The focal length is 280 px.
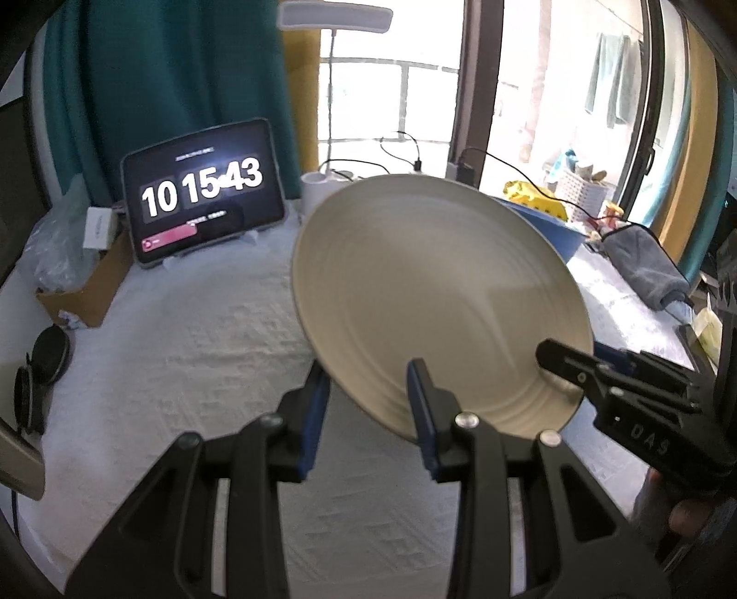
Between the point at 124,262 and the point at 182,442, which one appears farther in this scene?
the point at 124,262

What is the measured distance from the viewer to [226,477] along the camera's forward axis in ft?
0.21

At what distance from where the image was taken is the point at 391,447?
0.631ft

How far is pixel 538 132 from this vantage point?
1.64 m

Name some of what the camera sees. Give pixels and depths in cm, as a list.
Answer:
- white-clothed bench [184, 350]: 24.0 cm

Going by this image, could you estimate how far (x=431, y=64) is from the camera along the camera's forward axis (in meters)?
1.40

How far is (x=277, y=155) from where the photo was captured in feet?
1.27

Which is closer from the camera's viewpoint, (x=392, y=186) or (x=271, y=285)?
(x=392, y=186)

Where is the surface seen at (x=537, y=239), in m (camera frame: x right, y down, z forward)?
(0.126, -0.044, 0.177)

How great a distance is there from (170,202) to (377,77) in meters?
1.78

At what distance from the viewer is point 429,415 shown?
80mm

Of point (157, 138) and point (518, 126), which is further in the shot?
point (518, 126)

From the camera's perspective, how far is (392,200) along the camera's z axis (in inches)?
6.91

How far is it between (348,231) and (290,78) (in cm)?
33.3

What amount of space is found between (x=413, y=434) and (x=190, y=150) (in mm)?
436

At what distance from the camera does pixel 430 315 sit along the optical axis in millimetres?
151

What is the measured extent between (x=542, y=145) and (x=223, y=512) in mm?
2603

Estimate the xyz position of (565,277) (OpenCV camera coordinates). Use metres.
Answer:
(0.140, -0.015, 0.162)
